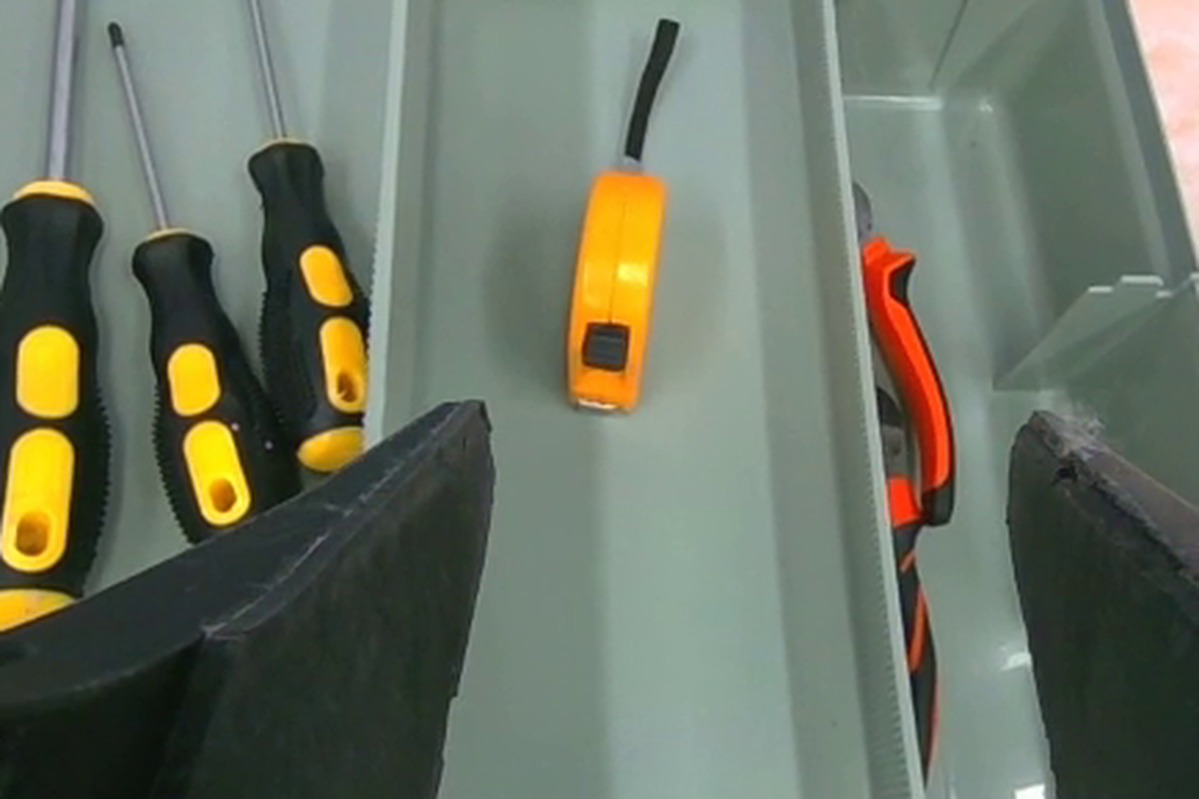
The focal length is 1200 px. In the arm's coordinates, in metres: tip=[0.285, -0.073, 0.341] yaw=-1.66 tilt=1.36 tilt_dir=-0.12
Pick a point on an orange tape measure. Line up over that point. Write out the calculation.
Orange tape measure: pixel (616, 290)
Spot straight below the gripper: (647, 696)
Error right in the image: about -0.016 m
Error up in the image: about 0.095 m
Image right, in the arm's axes = (cos(yaw), sin(yaw)) = (cos(-1.66), sin(-1.66)) = (-0.089, -0.996)
Image up, in the arm's axes = (-sin(yaw), cos(yaw)) = (0.996, -0.089)
Move = error right * image right + error up * image up = -0.016 * (-0.089, -0.996) + 0.095 * (0.996, -0.089) = (0.096, 0.007) m
Target = tip + move = (0.285, -0.073) + (0.096, 0.007) = (0.381, -0.066) m
Distance to move = sqrt(0.096^2 + 0.007^2) = 0.096 m
Lined up already (within 0.02 m)? 0.096 >= 0.02, so no
